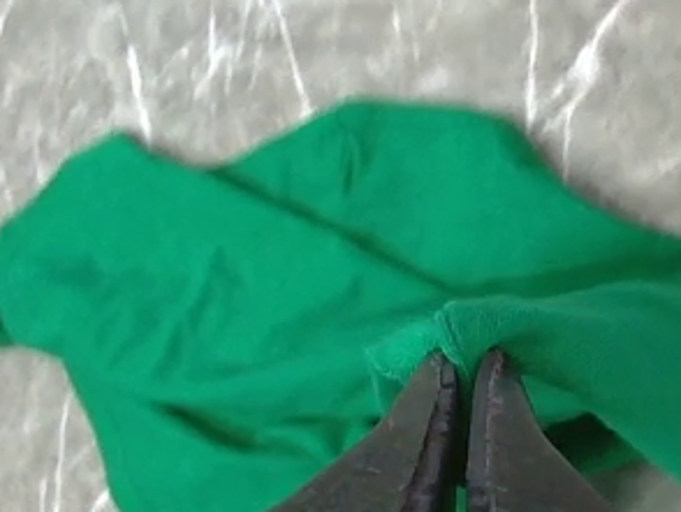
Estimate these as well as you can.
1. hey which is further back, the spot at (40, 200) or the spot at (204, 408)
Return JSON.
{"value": "spot at (40, 200)"}
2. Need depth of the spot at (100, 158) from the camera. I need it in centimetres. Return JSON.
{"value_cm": 56.2}
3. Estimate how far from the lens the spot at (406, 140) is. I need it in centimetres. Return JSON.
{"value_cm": 44.3}
